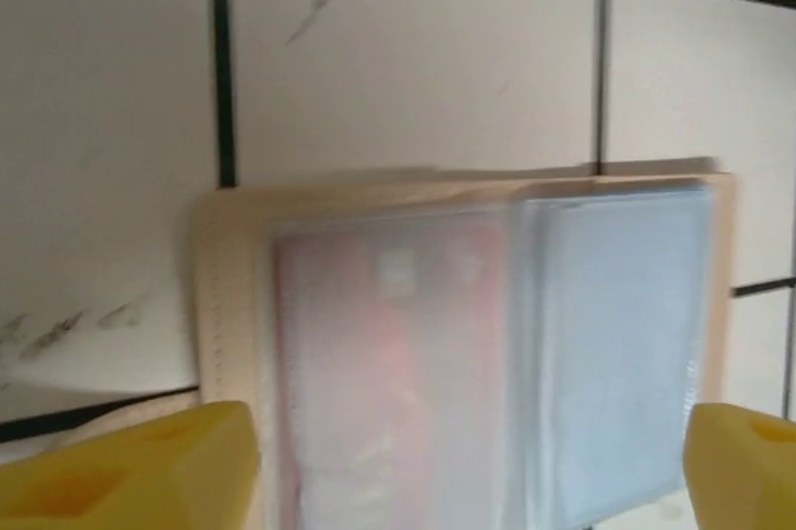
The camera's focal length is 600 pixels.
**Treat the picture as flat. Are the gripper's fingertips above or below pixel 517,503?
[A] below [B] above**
B

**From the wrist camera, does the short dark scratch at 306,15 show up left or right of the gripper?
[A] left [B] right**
A

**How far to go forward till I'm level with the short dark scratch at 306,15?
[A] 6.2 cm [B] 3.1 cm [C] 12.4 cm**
A

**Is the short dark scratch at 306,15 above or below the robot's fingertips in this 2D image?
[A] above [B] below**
A

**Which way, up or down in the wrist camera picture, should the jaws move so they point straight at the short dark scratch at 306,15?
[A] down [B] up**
B

